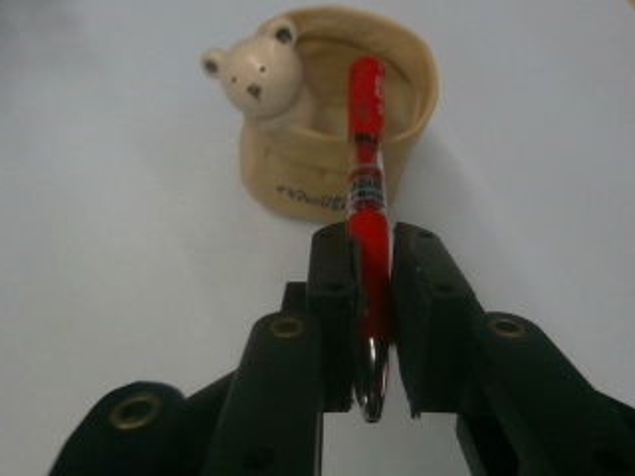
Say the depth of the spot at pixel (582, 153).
0.251 m.

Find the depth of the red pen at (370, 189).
0.107 m.

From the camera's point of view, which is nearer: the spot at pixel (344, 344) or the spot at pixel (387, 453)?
The spot at pixel (344, 344).

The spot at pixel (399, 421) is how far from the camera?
0.195 m.

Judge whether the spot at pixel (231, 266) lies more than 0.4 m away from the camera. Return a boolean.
False

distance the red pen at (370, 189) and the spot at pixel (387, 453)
0.137 m.

